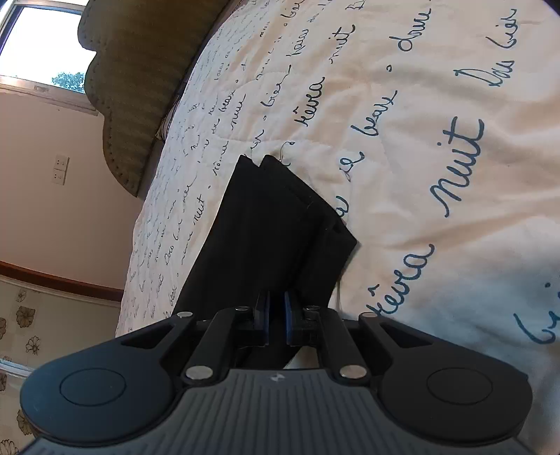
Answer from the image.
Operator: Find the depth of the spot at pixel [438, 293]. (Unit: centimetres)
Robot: 8.8 cm.
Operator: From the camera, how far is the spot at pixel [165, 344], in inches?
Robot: 2.5 in.
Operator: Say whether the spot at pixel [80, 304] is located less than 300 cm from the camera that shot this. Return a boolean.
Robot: True
